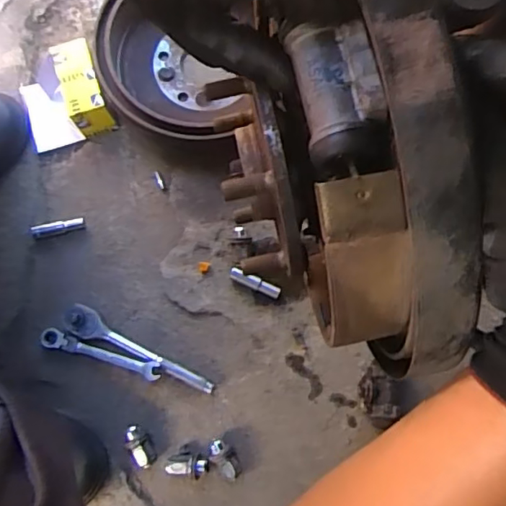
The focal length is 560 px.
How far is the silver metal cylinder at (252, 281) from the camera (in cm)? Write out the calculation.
Edges: (229, 272), (280, 294)
Real size across the view: about 6.7 cm
Size in pixels = sqrt((280 - 229)^2 + (294 - 272)^2) = 56 px
Distance = focal length * real size / size in pixels = 560 * 6.7 / 56 = 67.0 cm
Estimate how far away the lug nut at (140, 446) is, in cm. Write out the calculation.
Edges: (129, 425), (151, 466)
Real size across the view: about 5.2 cm
Size in pixels = sqrt((151 - 129)^2 + (466 - 425)^2) = 47 px
Distance = focal length * real size / size in pixels = 560 * 5.2 / 47 = 62.0 cm
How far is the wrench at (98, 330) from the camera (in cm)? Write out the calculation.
Edges: (66, 313), (214, 388)
Real size across the view: about 19.6 cm
Size in pixels = sqrt((214 - 66)^2 + (388 - 313)^2) = 166 px
Distance = focal length * real size / size in pixels = 560 * 19.6 / 166 = 66.1 cm
